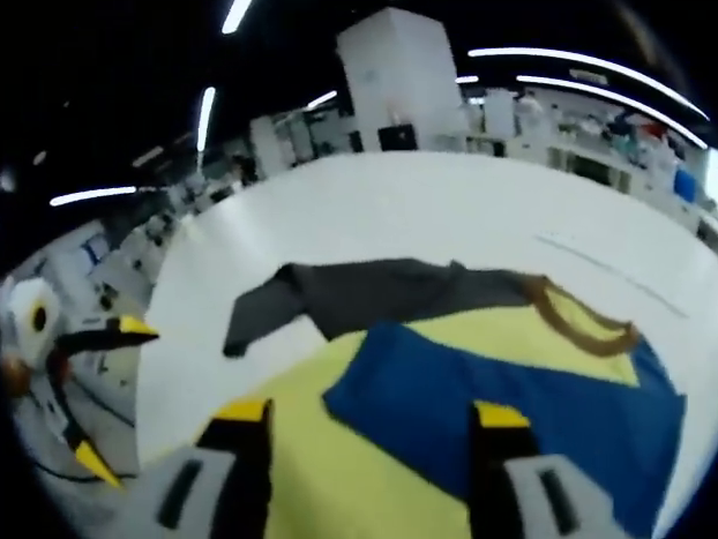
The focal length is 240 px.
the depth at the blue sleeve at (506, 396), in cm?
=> 12.7 cm
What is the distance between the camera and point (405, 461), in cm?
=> 11.1 cm
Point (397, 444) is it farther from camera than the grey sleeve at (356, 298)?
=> no
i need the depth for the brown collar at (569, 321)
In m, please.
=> 0.152 m
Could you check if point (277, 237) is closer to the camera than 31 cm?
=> no
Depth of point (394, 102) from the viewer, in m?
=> 1.915 m
